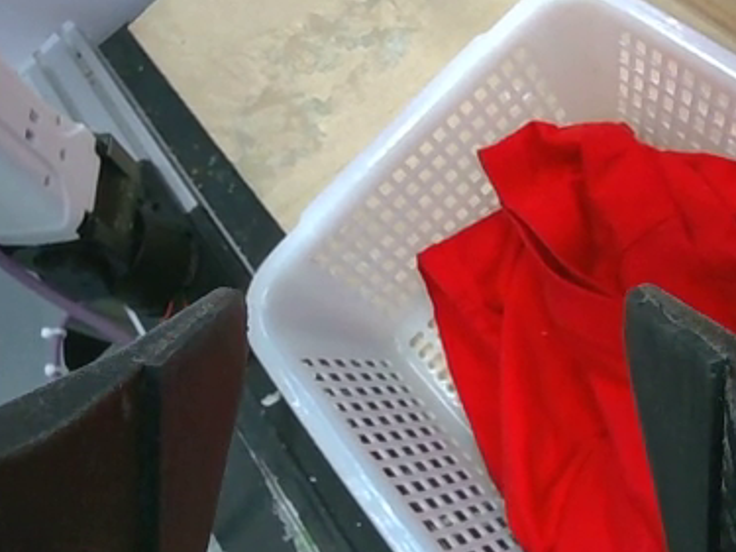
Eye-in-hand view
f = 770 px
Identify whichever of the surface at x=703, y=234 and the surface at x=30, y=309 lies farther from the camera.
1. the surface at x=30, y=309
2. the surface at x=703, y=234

1. the surface at x=30, y=309

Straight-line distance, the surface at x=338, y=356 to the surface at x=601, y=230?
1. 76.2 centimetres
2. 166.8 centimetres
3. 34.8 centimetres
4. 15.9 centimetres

4. 15.9 centimetres

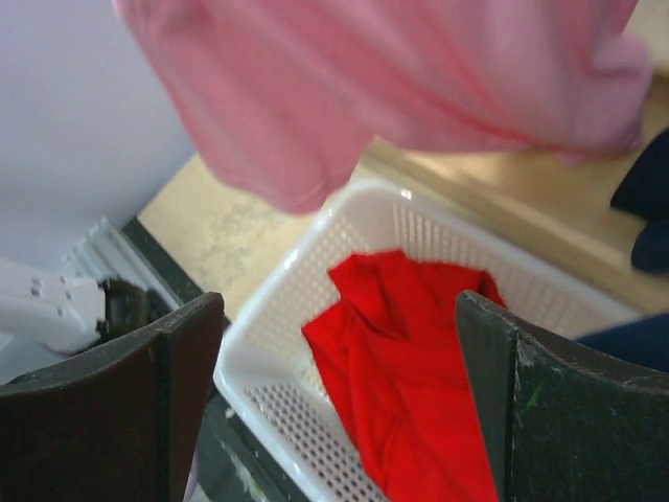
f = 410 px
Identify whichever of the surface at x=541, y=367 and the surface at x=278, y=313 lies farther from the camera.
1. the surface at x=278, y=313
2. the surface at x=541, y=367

1. the surface at x=278, y=313

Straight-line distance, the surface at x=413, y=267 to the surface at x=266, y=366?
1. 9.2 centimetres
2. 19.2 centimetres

2. 19.2 centimetres

